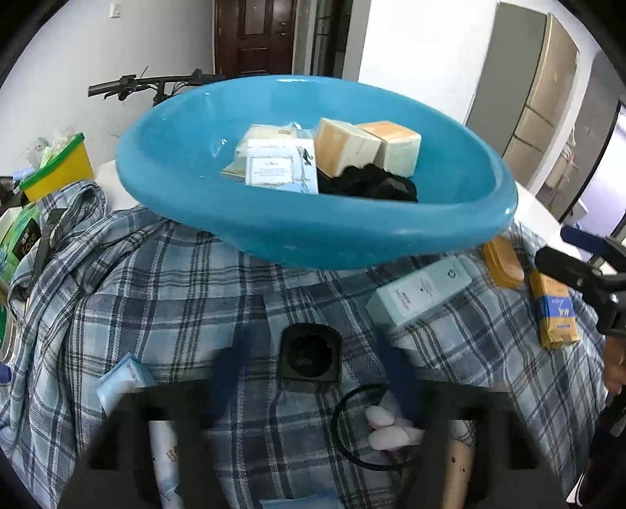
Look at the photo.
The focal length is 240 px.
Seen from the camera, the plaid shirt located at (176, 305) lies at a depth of one hundred fifty-five millimetres.
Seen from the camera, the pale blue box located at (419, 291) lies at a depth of one hundred forty-eight millimetres.
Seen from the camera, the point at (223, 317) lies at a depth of one hundred fifty-six millimetres.
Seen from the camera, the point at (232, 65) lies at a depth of two thousand six hundred thirteen millimetres.
